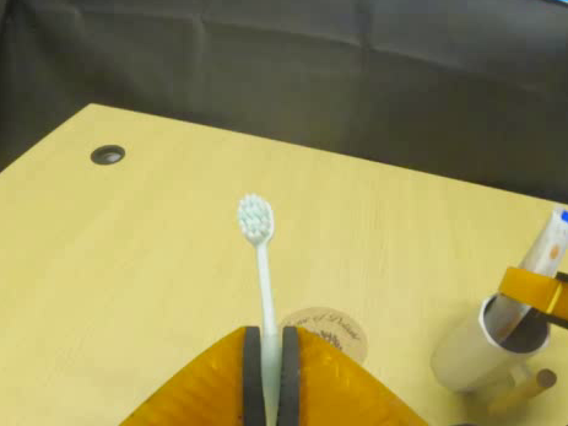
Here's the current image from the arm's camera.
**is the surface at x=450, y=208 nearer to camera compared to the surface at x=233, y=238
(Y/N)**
N

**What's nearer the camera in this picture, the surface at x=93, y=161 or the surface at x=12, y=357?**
the surface at x=12, y=357

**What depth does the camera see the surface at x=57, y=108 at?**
0.822 metres

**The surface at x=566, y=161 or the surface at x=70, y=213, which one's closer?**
the surface at x=70, y=213

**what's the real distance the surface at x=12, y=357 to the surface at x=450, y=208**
0.648 metres

